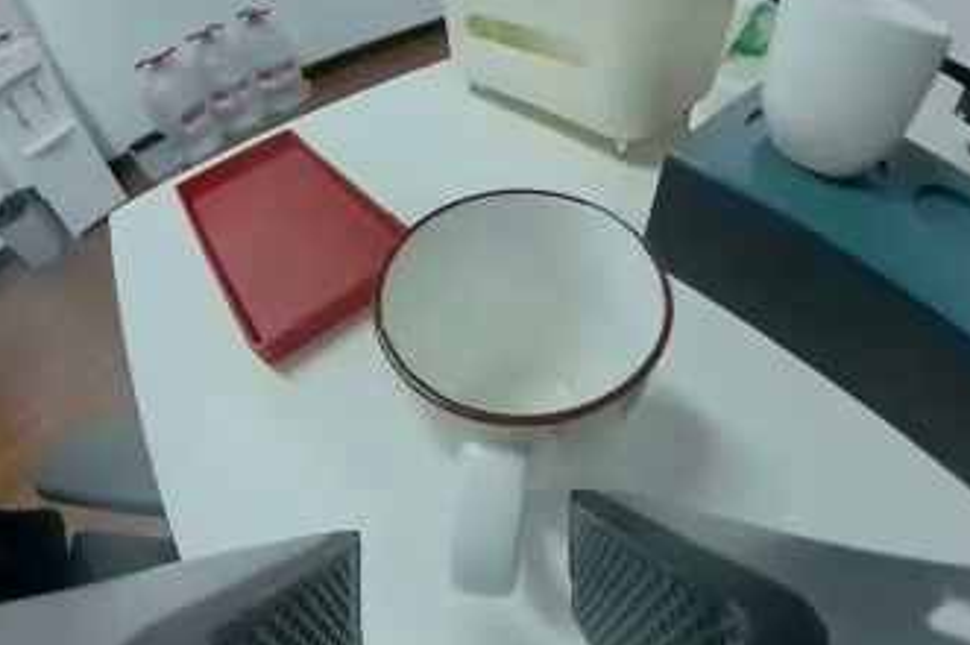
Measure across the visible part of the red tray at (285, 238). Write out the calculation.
Actual span ≈ 11.0 cm
Edge pixels: (218, 280), (371, 199)
Span in the image = √((371 − 218)² + (280 − 199)²) = 173 px
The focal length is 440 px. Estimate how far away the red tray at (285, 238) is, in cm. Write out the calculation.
Distance = focal length × actual span ÷ span in the image = 440 × 11.0 ÷ 173 = 28.0 cm
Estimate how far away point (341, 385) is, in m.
0.203
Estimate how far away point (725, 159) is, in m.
0.181
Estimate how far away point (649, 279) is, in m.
0.115
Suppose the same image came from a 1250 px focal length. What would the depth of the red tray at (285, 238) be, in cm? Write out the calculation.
Distance = focal length × actual span ÷ span in the image = 1250 × 11.0 ÷ 173 = 79.5 cm
